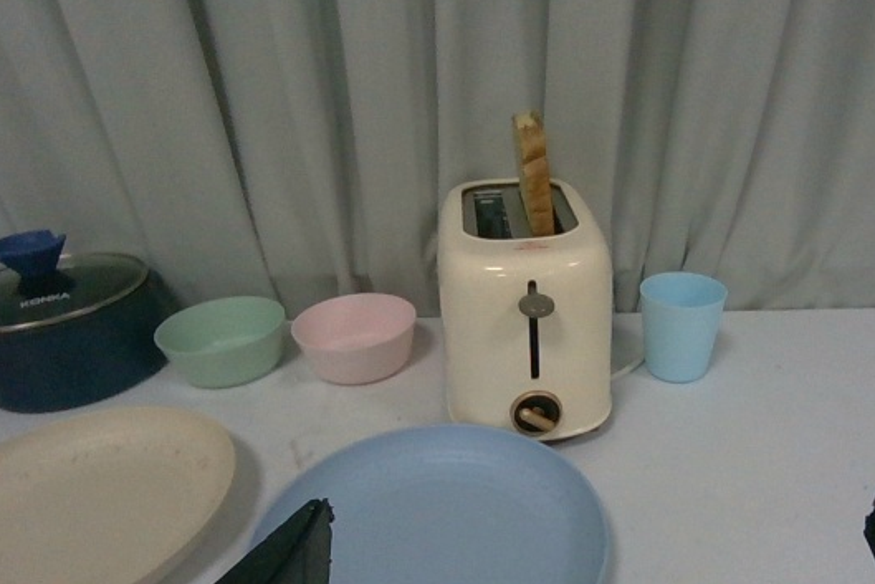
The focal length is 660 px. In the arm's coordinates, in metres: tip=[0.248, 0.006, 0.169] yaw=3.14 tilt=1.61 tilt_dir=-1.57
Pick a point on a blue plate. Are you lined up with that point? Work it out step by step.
Blue plate: pixel (445, 555)
Where the gripper would land if lowered straight down: below the picture
Gap right in the picture ~ -0.064 m
Gap up in the picture ~ 0.242 m
Picture right, in the arm's axes = (cos(yaw), sin(yaw)) = (cos(3.14), sin(3.14)) = (-1.000, 0.002)
Picture up, in the arm's axes = (-sin(yaw), cos(yaw)) = (-0.002, -1.000)
Move = gap right * picture right + gap up * picture up = -0.064 * (-1.000, 0.002) + 0.242 * (-0.002, -1.000) = (0.064, -0.242) m
Target = tip + move = (0.248, 0.006) + (0.064, -0.242) = (0.312, -0.236) m
Distance to move = sqrt(0.064**2 + (-0.242)**2) = 0.250 m
Lined up (within 0.02 m)? 0.250 >= 0.02, so no
